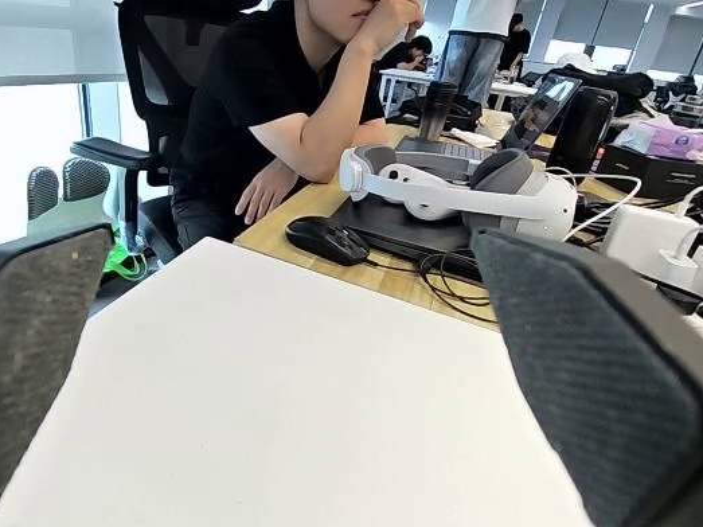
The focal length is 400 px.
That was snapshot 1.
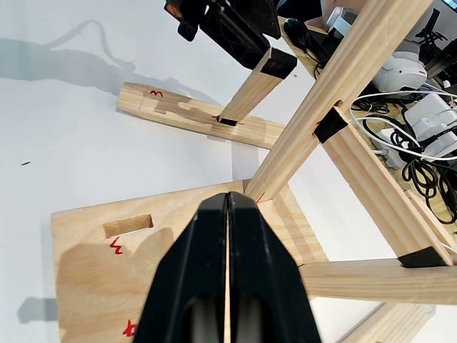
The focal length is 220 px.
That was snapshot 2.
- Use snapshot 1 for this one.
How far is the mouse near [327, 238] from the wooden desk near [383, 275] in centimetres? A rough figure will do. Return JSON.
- {"estimate_cm": 8}
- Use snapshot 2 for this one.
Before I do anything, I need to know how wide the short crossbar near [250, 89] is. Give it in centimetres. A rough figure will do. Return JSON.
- {"estimate_cm": 3}
